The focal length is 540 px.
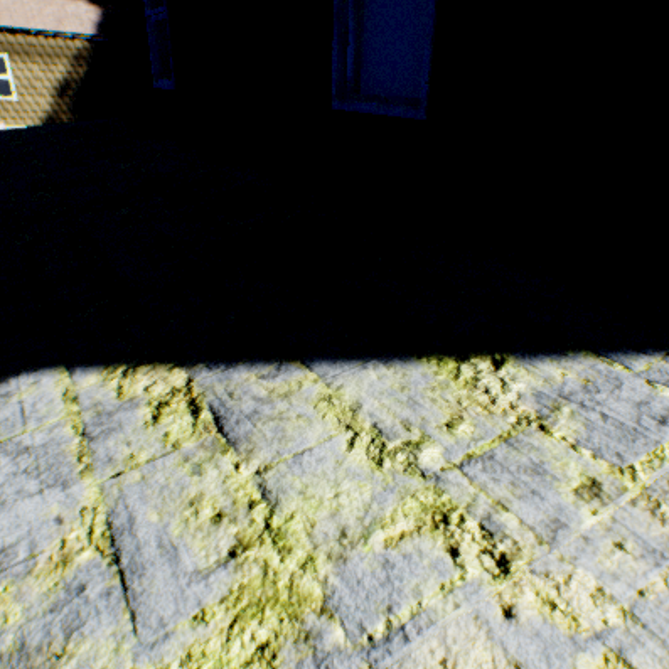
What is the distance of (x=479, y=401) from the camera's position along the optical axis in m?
1.55

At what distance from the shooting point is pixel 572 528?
1114mm

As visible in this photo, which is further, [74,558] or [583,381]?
[583,381]

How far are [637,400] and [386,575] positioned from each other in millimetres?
888

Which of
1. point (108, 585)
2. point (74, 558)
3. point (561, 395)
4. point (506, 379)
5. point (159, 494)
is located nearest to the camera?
point (108, 585)

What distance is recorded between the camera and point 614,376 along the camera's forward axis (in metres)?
1.56

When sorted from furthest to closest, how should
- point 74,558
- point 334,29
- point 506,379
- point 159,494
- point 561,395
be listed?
point 334,29, point 506,379, point 561,395, point 159,494, point 74,558

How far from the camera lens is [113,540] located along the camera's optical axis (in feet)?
4.25

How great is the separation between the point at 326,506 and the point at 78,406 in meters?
1.02

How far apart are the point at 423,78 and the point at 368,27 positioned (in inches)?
360

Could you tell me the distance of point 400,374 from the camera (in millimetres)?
1737

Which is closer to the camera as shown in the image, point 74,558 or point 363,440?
point 74,558

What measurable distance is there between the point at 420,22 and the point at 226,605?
1246cm

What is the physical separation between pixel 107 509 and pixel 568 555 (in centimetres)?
113

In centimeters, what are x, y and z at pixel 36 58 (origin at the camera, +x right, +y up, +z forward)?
(-1185, 1086, 2361)

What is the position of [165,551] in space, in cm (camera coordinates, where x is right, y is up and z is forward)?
(-39, -51, 124)

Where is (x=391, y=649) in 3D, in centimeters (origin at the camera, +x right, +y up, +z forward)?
(11, -59, 94)

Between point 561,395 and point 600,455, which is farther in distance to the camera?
point 561,395

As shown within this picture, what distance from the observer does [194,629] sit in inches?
41.3

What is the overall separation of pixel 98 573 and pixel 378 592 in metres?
0.64

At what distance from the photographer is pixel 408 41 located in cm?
1140

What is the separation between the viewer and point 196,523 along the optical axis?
130 cm

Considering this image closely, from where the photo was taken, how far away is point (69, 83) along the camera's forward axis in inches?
961
